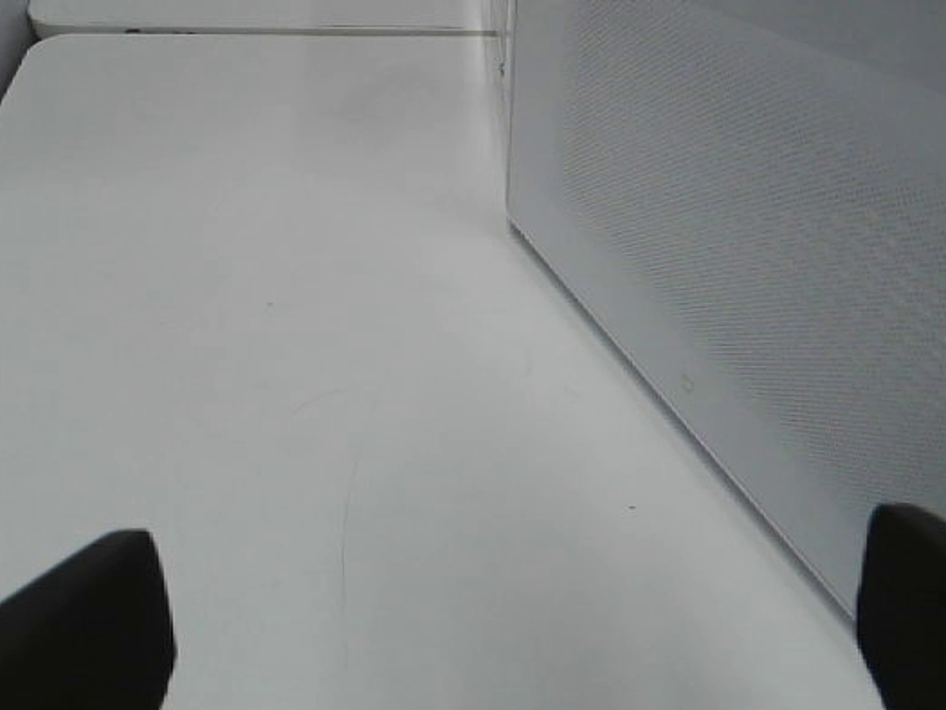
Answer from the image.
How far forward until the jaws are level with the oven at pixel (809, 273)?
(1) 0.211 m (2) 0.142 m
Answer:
1
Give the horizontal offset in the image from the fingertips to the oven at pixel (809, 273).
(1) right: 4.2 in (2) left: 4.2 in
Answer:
1
